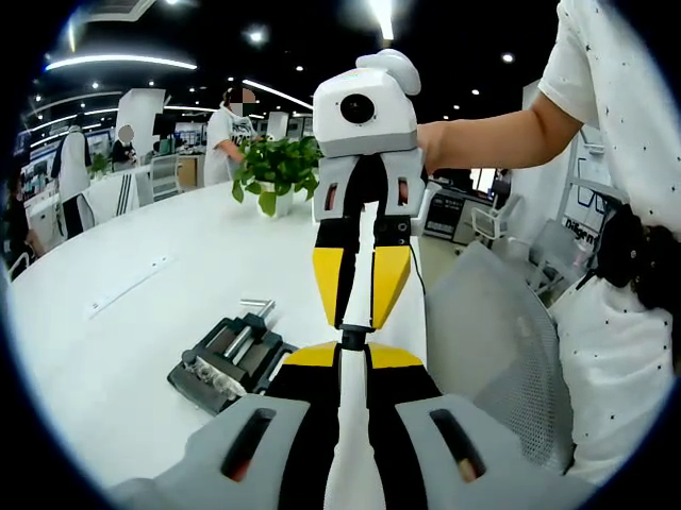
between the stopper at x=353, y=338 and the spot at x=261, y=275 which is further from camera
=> the spot at x=261, y=275
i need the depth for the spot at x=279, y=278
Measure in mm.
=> 455 millimeters
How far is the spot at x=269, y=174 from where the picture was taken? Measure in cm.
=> 69.8 centimeters
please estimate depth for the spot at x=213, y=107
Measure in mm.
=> 4499 millimeters
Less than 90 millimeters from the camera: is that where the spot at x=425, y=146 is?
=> no
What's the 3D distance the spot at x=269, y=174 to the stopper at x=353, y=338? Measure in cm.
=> 70.2 centimeters
